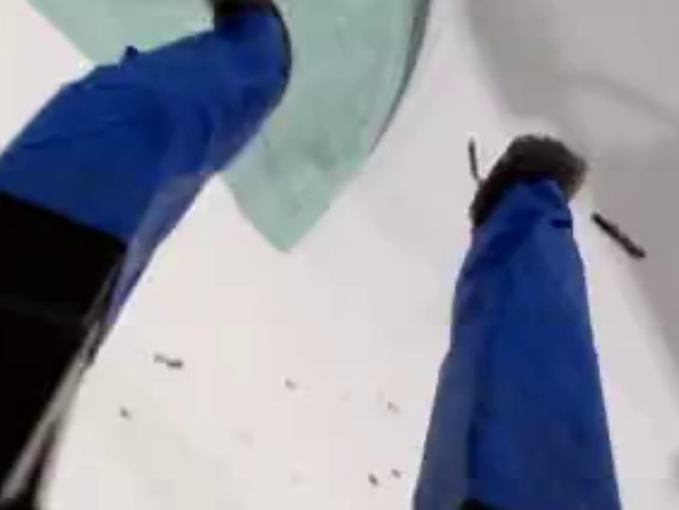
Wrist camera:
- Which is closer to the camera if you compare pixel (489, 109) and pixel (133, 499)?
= pixel (489, 109)
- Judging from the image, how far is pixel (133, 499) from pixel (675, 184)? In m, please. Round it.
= 0.22
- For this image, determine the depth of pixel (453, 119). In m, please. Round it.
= 0.29
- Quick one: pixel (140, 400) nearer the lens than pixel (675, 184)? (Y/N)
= N
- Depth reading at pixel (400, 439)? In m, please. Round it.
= 0.33
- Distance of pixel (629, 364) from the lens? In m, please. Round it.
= 0.29
